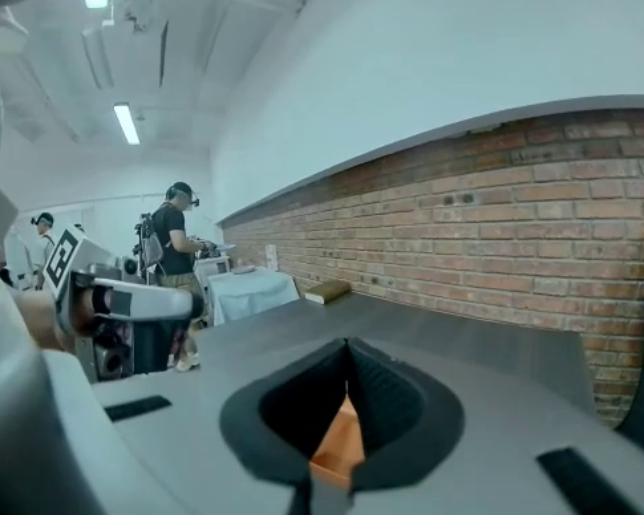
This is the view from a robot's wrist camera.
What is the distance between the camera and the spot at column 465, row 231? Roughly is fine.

Approx. 0.58 m

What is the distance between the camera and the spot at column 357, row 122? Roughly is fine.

Approx. 0.71 m

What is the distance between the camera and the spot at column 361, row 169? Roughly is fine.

Approx. 0.90 m

